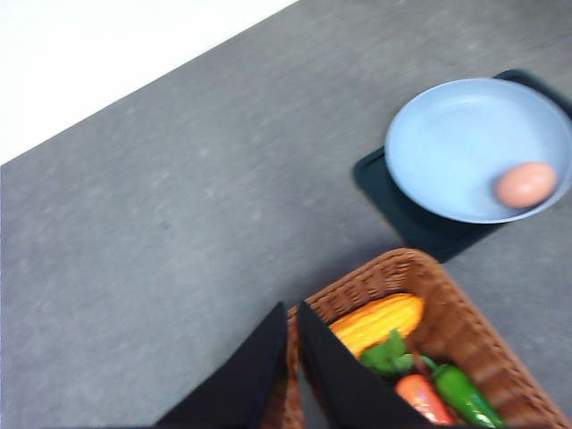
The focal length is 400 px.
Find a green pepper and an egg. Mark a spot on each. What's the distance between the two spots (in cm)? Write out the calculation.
Green pepper: at (456, 388), depth ≈ 35.7 cm
Egg: at (527, 183), depth ≈ 44.1 cm
Gap across the image ≈ 21.5 cm
Depth gap = 44.1 - 35.7 = 8.4 cm
Distance = √(gap across the image² + depth gap²) = √(21.5² + 8.4²) = 23.1 cm
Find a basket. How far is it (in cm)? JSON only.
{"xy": [453, 332], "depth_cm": 38.9}
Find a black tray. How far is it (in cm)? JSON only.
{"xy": [441, 237], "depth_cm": 46.7}
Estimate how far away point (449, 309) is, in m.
0.384
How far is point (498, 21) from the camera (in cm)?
60.8
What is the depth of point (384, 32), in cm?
64.9
